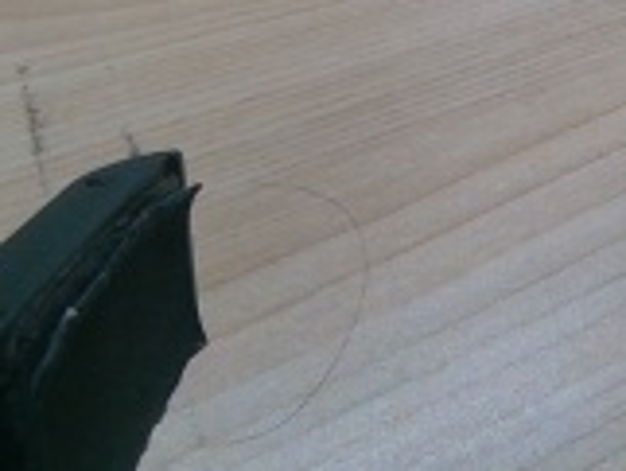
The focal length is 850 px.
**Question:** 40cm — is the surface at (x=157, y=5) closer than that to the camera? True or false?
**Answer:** true

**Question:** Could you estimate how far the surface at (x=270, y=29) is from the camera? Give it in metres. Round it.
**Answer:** 0.22m

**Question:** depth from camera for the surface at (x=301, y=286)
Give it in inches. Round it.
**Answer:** 7in

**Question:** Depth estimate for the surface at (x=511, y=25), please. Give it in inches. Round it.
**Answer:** 9in

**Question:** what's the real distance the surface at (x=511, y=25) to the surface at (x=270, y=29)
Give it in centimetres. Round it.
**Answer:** 6cm

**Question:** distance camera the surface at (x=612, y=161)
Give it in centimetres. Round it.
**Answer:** 19cm

